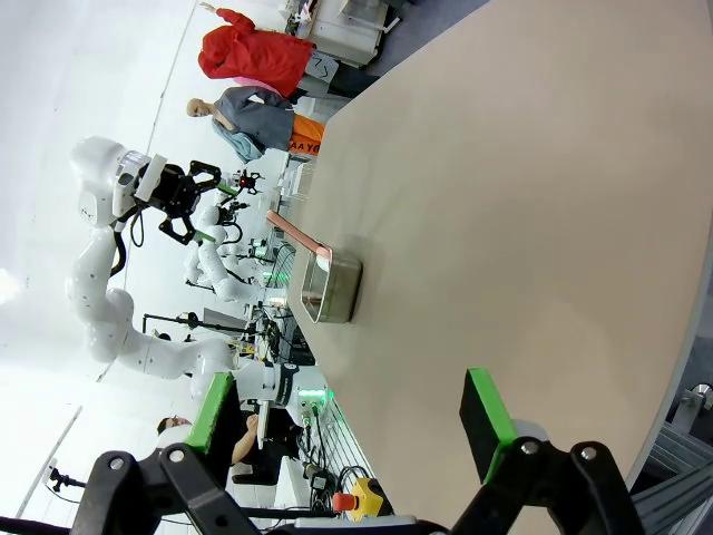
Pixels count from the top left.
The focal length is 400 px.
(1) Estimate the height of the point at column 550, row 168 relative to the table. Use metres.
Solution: roughly 0.000 metres
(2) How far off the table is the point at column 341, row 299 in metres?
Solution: roughly 0.027 metres
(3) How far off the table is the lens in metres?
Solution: roughly 0.217 metres
